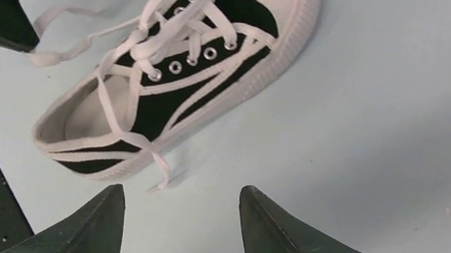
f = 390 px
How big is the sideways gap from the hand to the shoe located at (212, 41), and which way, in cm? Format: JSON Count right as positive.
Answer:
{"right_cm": 2.1}
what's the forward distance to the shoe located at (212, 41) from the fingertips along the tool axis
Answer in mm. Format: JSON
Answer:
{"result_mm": 153}
